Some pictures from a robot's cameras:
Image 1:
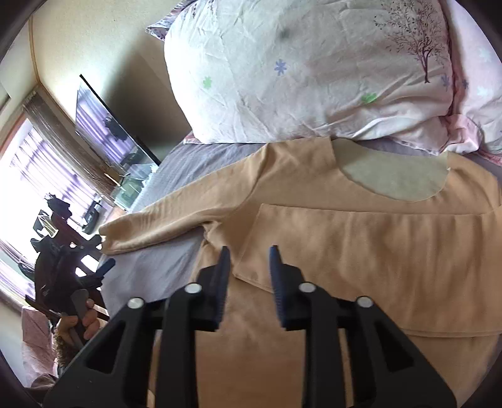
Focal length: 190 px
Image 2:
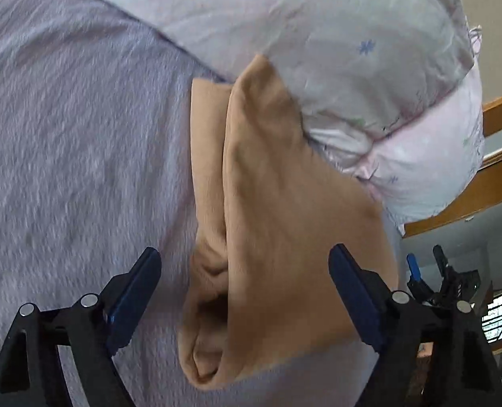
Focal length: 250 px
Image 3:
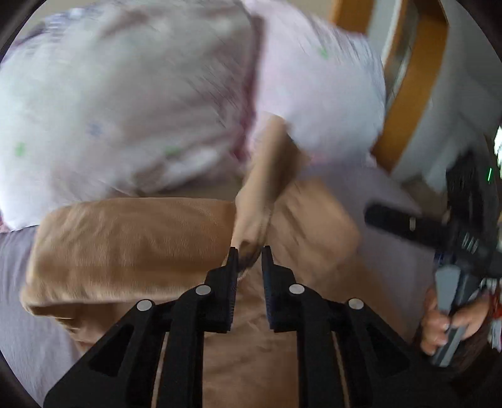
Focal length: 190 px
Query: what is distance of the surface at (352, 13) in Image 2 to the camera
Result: 16.7 cm.
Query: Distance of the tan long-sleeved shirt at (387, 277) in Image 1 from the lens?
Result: 13.4 cm.
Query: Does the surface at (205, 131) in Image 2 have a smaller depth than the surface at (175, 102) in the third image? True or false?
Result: True.
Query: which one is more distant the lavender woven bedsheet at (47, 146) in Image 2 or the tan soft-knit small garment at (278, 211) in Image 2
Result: The tan soft-knit small garment.
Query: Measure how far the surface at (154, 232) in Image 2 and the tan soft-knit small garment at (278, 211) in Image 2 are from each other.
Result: 10.3 cm.
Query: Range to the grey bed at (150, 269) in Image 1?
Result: 27.6 cm.
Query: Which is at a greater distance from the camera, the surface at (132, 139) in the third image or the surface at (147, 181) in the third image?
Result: The surface at (147, 181) in the third image.
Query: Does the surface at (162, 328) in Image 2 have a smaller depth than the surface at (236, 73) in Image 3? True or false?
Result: True.
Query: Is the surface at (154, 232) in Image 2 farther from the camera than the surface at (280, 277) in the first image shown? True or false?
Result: True.
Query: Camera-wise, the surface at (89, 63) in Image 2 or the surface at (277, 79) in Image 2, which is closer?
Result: The surface at (89, 63) in Image 2.
